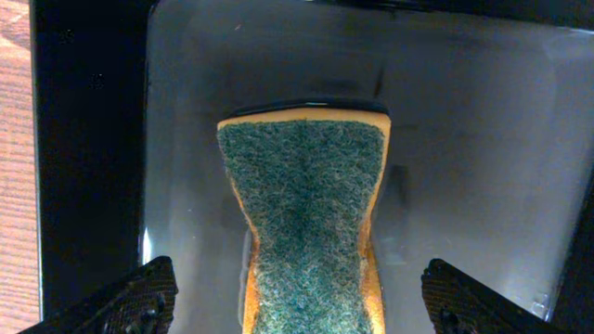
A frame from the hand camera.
My camera shows the sponge located at column 303, row 153; should I move up or down in this frame to point straight at it? Answer in a sentence. -> It has to go up to point at the sponge located at column 303, row 153.
Report the distance the sponge located at column 303, row 153 lies ahead of the fingertips along the gripper's heading. Tell me briefly. -> Close to 21 mm.
